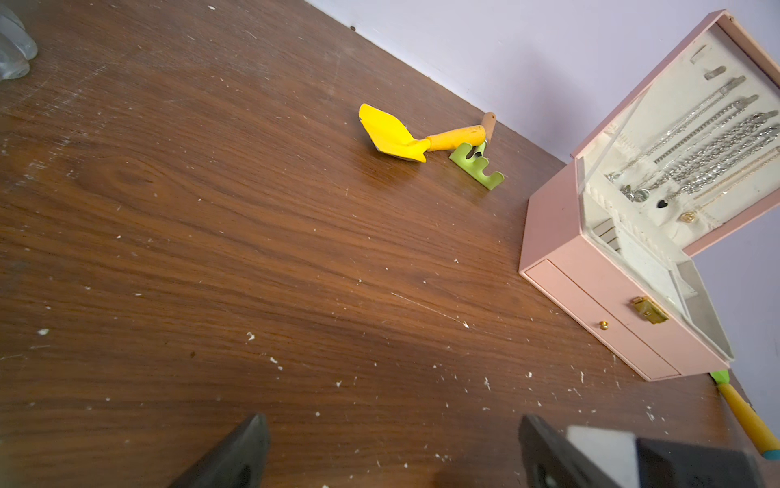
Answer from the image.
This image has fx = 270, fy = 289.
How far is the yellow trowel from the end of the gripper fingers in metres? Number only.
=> 0.284
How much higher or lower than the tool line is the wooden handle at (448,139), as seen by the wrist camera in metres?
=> up by 0.058
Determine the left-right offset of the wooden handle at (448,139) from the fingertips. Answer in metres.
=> right by 0.075
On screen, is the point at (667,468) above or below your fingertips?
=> below
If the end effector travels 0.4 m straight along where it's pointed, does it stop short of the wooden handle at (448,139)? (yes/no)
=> no
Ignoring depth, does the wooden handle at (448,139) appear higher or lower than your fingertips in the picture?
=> higher
